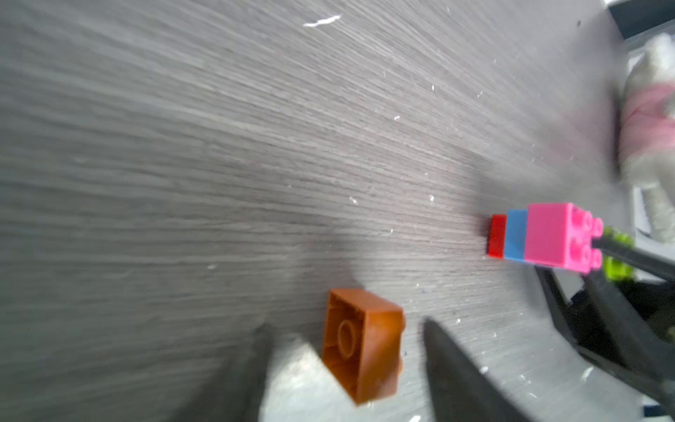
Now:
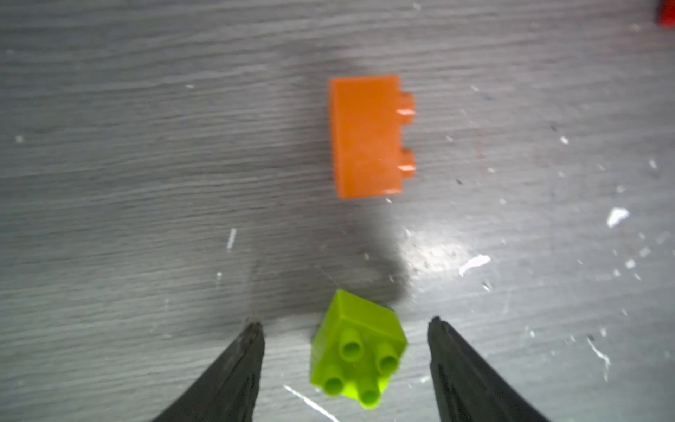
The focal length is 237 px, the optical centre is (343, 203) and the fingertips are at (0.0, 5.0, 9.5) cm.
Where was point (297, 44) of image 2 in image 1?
[315, 243]
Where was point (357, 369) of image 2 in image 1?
out of view
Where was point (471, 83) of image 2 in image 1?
[415, 281]
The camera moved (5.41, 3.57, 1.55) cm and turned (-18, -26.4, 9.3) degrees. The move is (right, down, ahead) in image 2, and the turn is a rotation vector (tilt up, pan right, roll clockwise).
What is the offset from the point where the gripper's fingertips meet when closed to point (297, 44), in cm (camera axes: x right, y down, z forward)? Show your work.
Same point in image 1: (315, 243)
Lens distortion: small
With the camera's turn undone = (315, 243) rotated by (18, 26.4, -9.3) degrees = (429, 162)
Shift in x = 429 − 297 = 132 px
Pixels from centre = 429 − 343 = 86 px
Depth = (focal length × move right − pixels from centre × move ahead) ÷ shift = (237 × 5.41 − 86 × 1.55) ÷ 132 = (1282.17 − 133.3) ÷ 132 = 1148.87 ÷ 132 = 8.7 cm
Right of the camera ≈ -1.7 cm
Down from the camera ≈ -5.5 cm
Offset = (right, down, depth) − fingertips = (-1.7, -5.5, 8.7) − (0.0, 5.0, 9.5) = (-1.7, -10.5, -0.8) cm
Between the fingers? no
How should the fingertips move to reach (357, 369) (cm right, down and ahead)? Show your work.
Same point in image 1: out of view, so can't triangulate
Depth by eye ≈ 8.2 cm
Right of the camera ≈ 0.5 cm
Down from the camera ≈ 5.4 cm
Offset = (right, down, depth) − fingertips = (0.5, 5.4, 8.2) − (0.0, 5.0, 9.5) = (0.5, 0.4, -1.3) cm
Between the fingers? yes
